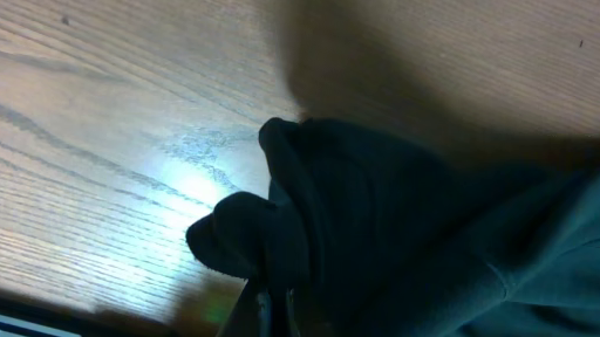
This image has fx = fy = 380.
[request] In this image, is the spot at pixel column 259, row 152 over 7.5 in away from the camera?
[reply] Yep.
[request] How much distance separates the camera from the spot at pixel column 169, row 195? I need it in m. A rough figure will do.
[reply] 0.31 m.
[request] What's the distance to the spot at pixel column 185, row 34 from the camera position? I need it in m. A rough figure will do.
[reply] 0.28 m.
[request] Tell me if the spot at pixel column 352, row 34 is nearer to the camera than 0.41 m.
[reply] Yep.
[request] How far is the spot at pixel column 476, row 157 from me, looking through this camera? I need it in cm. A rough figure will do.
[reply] 33 cm.
